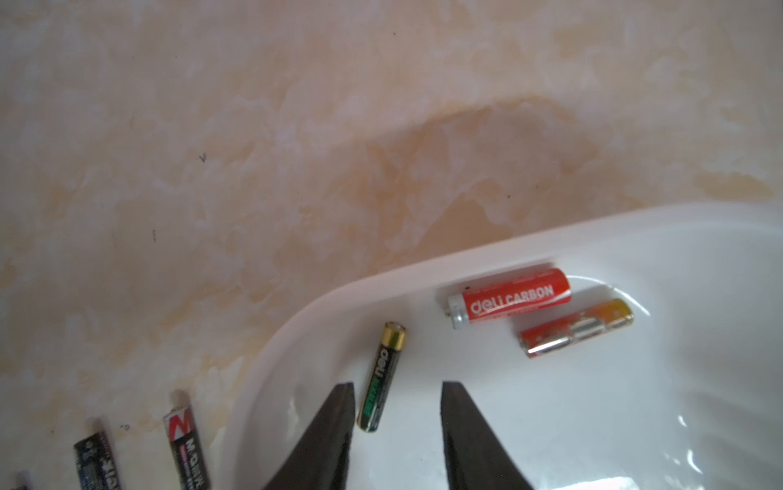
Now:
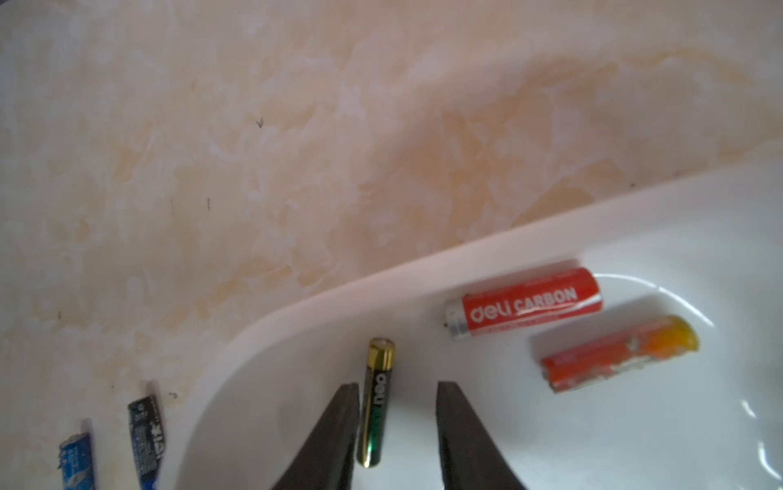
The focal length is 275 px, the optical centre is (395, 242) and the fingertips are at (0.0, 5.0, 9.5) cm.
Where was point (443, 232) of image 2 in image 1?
[373, 244]
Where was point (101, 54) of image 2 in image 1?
[23, 92]
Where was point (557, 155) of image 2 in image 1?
[455, 176]
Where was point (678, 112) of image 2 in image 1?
[534, 141]
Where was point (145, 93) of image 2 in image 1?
[78, 130]
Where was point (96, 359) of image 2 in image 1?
[31, 405]
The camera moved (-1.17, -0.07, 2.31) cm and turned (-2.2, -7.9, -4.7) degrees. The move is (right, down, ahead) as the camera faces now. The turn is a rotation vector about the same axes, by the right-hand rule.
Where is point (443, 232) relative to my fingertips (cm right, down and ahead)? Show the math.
Same point in image 1: (373, 244)
Lens distortion: small
Without the rotation = (373, 244) rotated by (2.2, 7.9, 4.7) degrees = (411, 233)
Disparity in x = 411 - 443 = -32 px
Pixels from centre = 411 - 395 = 16 px
Depth = (focal length · move right - pixels from centre · move ahead) / disparity = (275 · (-1.17) - 16 · 2.31) / (-32) = (-321.75 - 36.96) / (-32) = -358.71 / (-32) = 11.2 cm
Right of the camera = (x - centre x) · depth / focal length = (443 - 395) · 11.2 / 275 = 2.0 cm
Down from the camera = (y - centre y) · depth / focal length = (232 - 242) · 11.2 / 275 = -0.4 cm
Offset = (right, down, depth) - fingertips = (2.0, -0.4, 11.2) - (0.0, 5.0, 9.5) = (2.0, -5.4, 1.7) cm
Would the fingertips close on that exact spot? no
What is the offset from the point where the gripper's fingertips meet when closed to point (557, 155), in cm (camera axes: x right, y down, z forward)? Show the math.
Same point in image 1: (455, 176)
Lens distortion: small
Without the rotation = (455, 176) rotated by (2.2, 7.9, 4.7) degrees = (503, 169)
Disparity in x = 503 - 557 = -54 px
Pixels from centre = 503 - 395 = 108 px
Depth = (focal length · move right - pixels from centre · move ahead) / disparity = (275 · (-1.17) - 108 · 2.31) / (-54) = (-321.75 - 249.48) / (-54) = -571.23 / (-54) = 10.6 cm
Right of the camera ≈ 6.2 cm
Down from the camera ≈ -3.1 cm
Offset = (right, down, depth) - fingertips = (6.2, -3.1, 10.6) - (0.0, 5.0, 9.5) = (6.2, -8.1, 1.1) cm
Would the fingertips close on that exact spot? no
